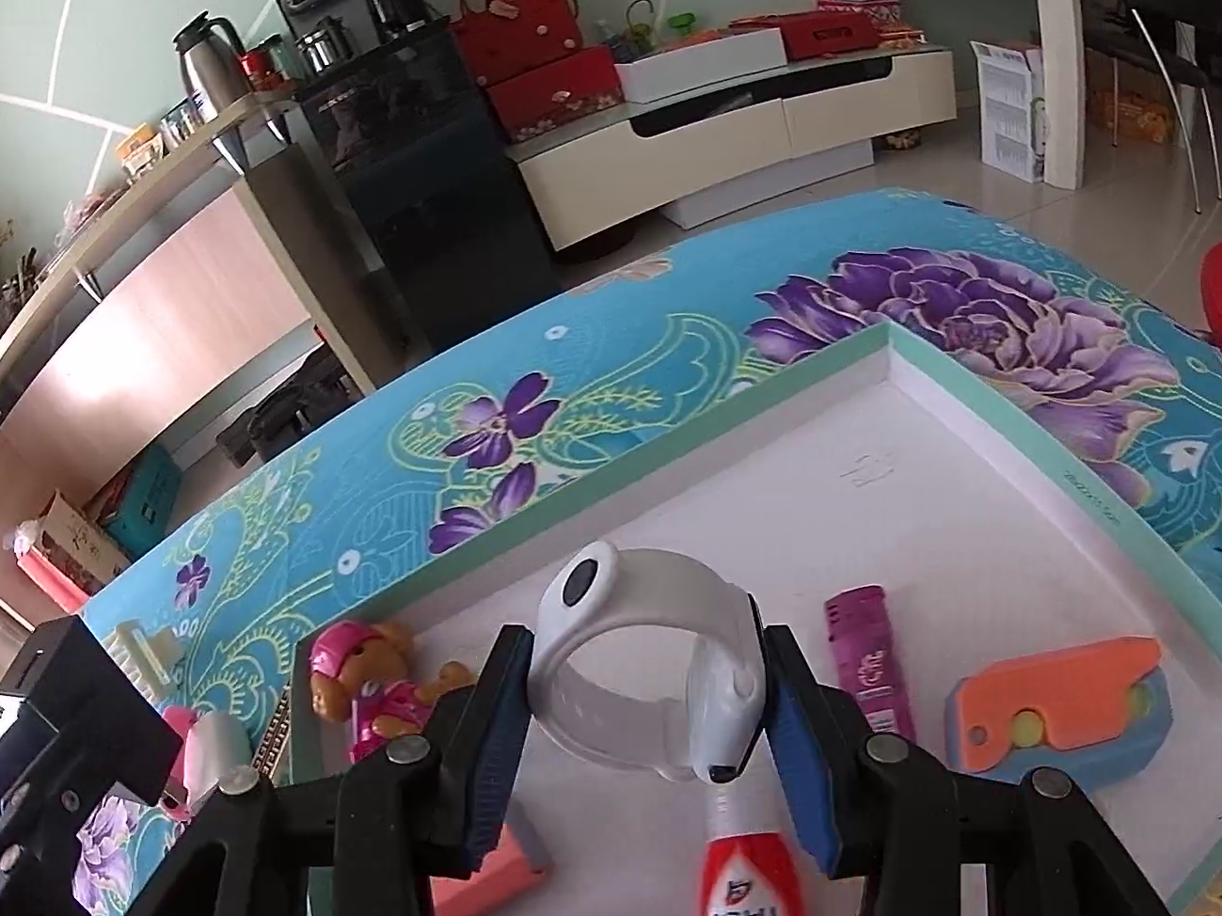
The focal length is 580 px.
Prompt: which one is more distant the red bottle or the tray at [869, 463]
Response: tray

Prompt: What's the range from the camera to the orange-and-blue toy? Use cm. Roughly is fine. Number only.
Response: 11

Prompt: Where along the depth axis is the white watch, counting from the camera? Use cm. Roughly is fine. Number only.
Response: 11

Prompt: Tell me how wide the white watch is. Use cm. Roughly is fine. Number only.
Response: 4

